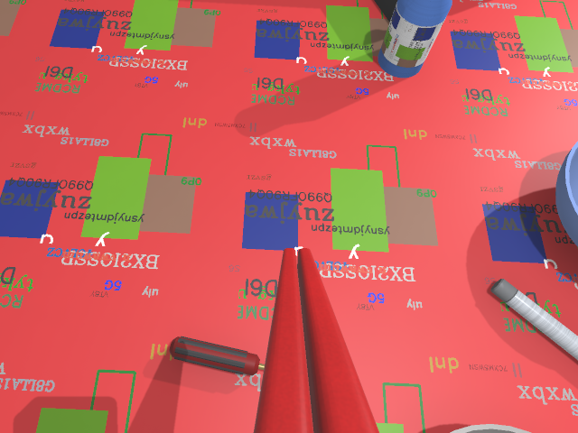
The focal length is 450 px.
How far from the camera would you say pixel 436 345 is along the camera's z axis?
35.5 cm

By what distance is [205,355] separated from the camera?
0.320m

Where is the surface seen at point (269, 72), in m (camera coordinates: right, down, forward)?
(-0.020, -0.147, 0.457)

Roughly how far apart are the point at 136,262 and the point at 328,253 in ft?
0.522

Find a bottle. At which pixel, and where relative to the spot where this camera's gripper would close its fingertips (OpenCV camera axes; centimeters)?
[411, 35], offset (11.0, -18.0, 28.8)

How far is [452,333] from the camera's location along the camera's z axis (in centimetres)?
36.0

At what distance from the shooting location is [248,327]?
347 mm

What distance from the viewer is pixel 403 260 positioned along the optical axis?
0.382 metres

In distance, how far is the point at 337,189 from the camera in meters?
0.406

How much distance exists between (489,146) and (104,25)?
0.412 metres

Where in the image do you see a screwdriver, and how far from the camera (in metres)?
(215, 355), 0.321 metres

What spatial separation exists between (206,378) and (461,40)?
1.420 feet

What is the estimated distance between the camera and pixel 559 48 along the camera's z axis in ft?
1.651

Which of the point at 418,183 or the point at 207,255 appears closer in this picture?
the point at 207,255

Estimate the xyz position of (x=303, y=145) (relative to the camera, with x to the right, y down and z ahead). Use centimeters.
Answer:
(1.4, -6.7, 42.3)

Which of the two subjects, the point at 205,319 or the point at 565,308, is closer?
the point at 205,319

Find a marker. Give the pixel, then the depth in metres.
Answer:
[568,340], 0.352 metres

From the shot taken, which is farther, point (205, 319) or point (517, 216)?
point (517, 216)

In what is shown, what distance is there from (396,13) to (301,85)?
0.354 feet

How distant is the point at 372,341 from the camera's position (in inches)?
13.84
